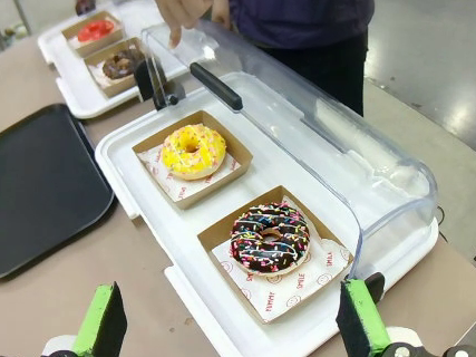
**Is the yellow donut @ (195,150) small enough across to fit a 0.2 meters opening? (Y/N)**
Y

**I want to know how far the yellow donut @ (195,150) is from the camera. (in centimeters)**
Roughly 59.7 centimeters from the viewpoint.

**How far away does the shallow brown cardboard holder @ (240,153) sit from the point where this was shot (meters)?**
The camera is 0.574 meters from the shallow brown cardboard holder @ (240,153).

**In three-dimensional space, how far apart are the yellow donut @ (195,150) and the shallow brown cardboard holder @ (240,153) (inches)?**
Roughly 2.8 inches.

